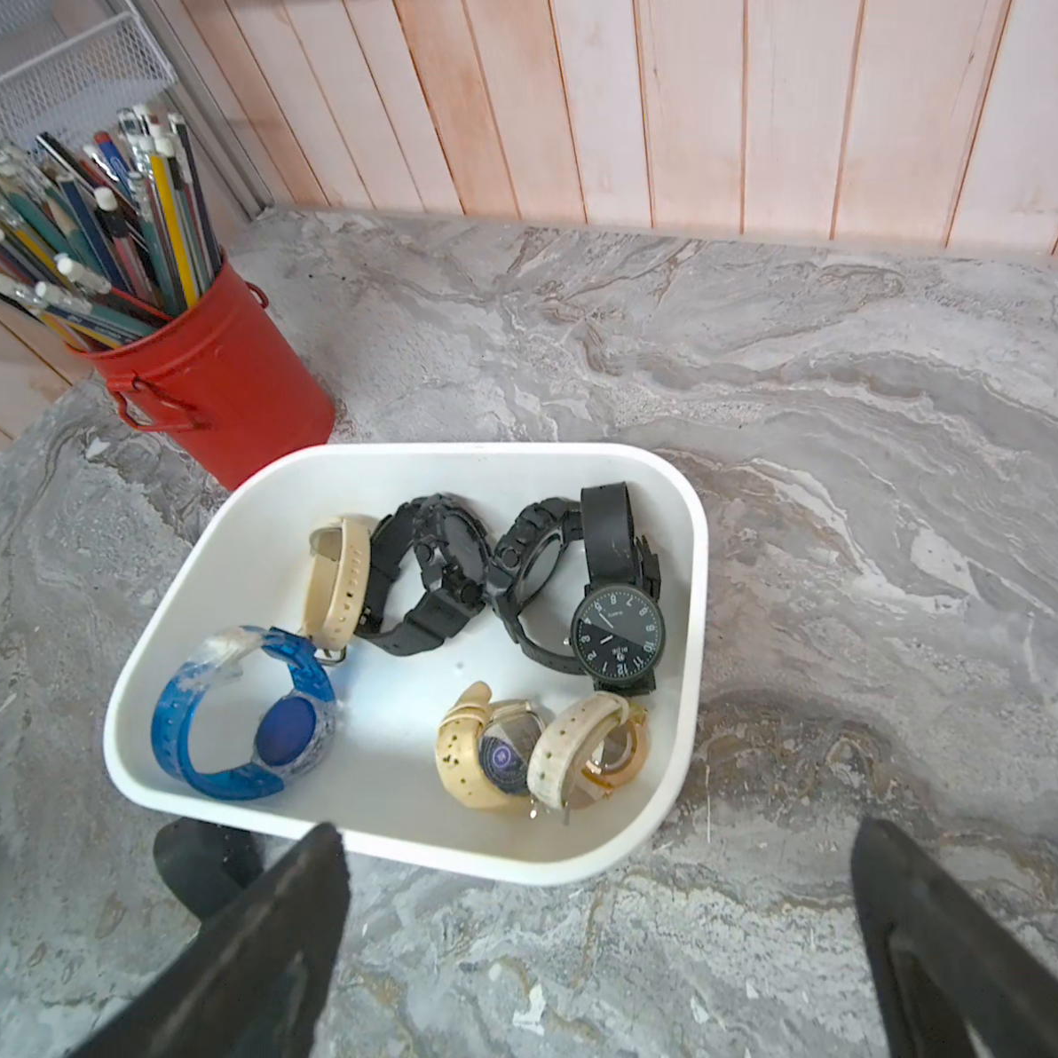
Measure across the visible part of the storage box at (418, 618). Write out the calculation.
Real span ≈ 17.7 cm
Edges: (378, 856), (448, 444)
Span in the image = sqrt((448 - 378)^2 + (856 - 444)^2) = 418 px
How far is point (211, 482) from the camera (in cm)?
42.7
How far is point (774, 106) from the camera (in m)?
0.398
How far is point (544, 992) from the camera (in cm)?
22.6
